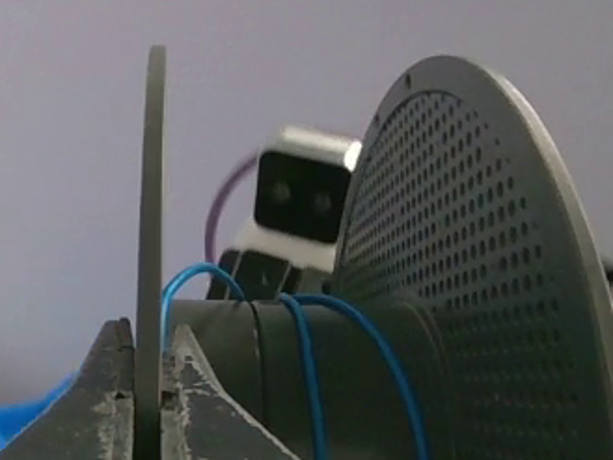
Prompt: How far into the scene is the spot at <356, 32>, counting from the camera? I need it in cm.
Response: 82.9 cm

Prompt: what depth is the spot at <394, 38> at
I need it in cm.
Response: 82.8 cm

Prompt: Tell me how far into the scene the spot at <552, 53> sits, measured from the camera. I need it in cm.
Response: 82.4 cm

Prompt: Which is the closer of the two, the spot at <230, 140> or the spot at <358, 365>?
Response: The spot at <358, 365>

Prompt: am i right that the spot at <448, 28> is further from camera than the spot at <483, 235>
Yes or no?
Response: Yes

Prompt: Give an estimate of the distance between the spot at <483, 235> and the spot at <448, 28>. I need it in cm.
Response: 70.5 cm

